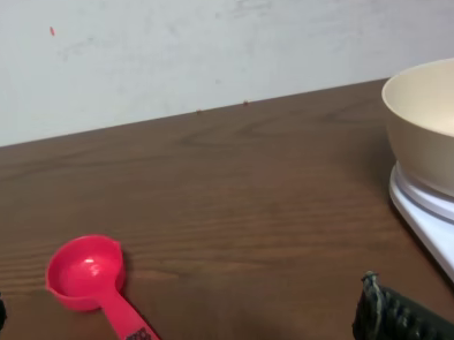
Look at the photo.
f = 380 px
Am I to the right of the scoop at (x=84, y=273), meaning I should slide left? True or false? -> True.
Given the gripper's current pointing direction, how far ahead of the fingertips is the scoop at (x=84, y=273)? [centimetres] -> The scoop at (x=84, y=273): 18.5 centimetres.
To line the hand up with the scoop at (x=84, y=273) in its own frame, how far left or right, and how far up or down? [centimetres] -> It's 8.5 centimetres to the left and 15.3 centimetres down.
